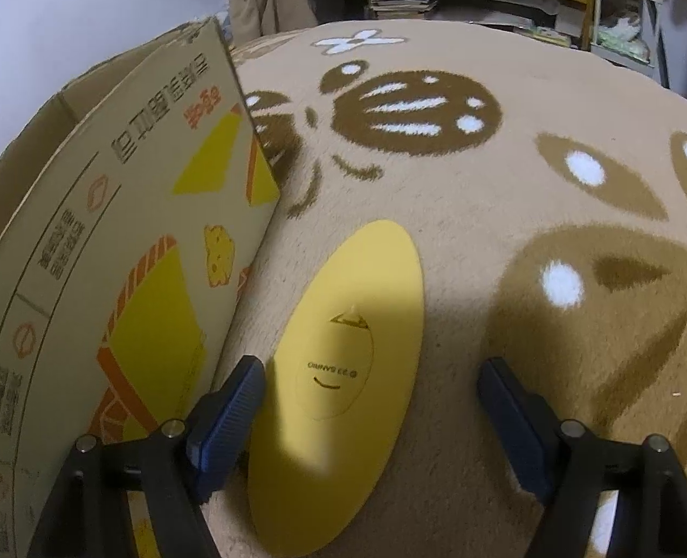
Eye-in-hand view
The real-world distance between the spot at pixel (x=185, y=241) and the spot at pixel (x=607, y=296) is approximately 171 mm.
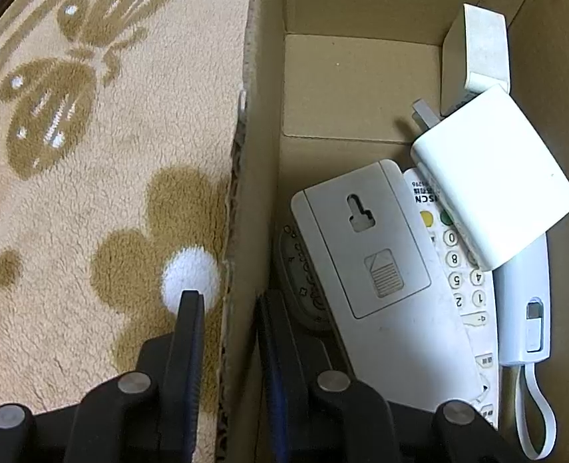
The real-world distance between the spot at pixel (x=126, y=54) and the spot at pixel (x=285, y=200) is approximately 152 mm.
